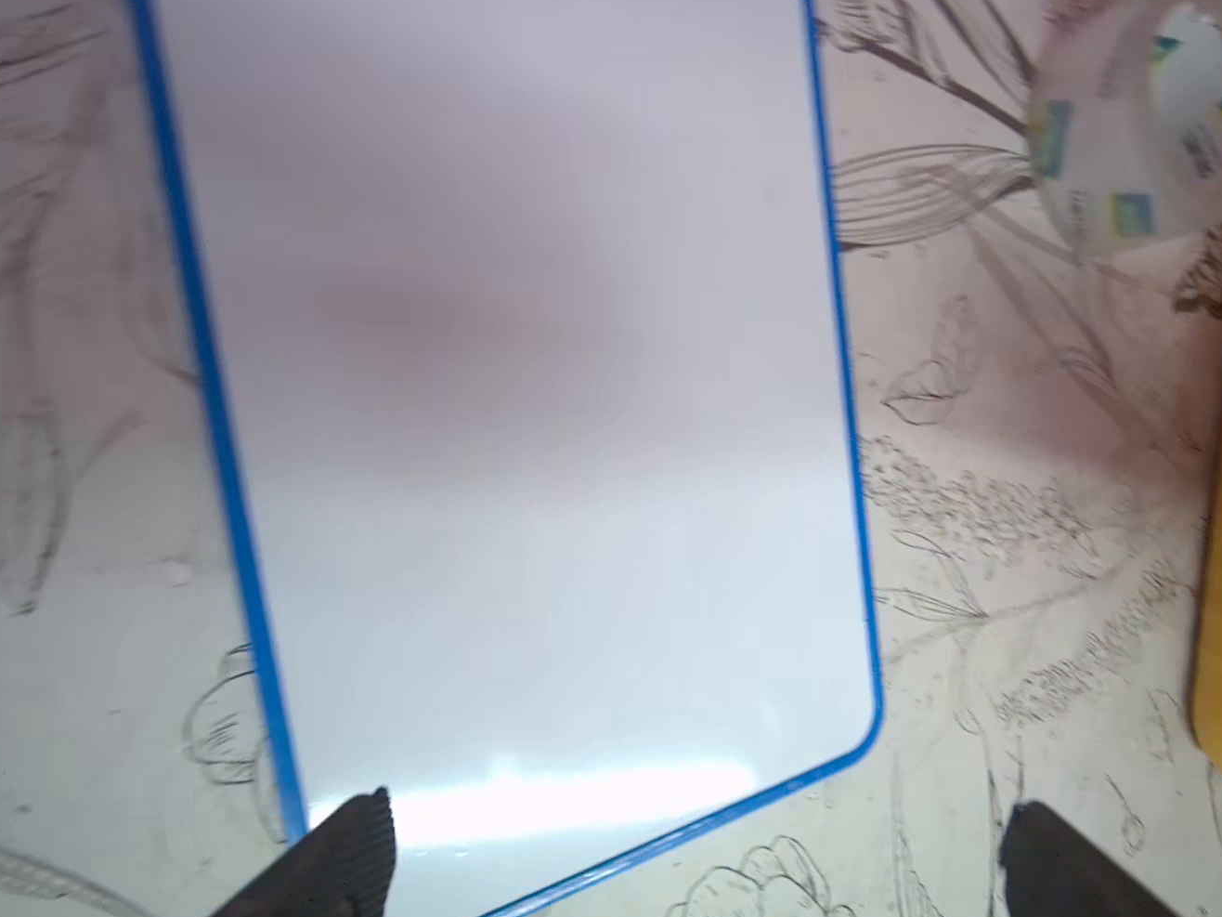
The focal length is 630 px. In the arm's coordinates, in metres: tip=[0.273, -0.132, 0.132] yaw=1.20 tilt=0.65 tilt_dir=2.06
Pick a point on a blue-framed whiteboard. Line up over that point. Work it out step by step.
Blue-framed whiteboard: at (498, 146)
Spot straight below the gripper: (534, 647)
Error right in the image ≈ -0.011 m
Error up in the image ≈ 0.149 m
Image right, in the arm's axes = (cos(yaw), sin(yaw)) = (cos(1.20), sin(1.20)) = (0.362, 0.932)
Image up, in the arm's axes = (-sin(yaw), cos(yaw)) = (-0.932, 0.362)
Move = error right * image right + error up * image up = -0.011 * (0.362, 0.932) + 0.149 * (-0.932, 0.362) = (-0.143, 0.044) m
New position = tip + move = (0.273, -0.132) + (-0.143, 0.044) = (0.130, -0.088) m
Length of the move = sqrt((-0.143)^2 + 0.044^2) = 0.150 m
Lined up before moving (within 0.02 m)? 0.150 >= 0.02, so no
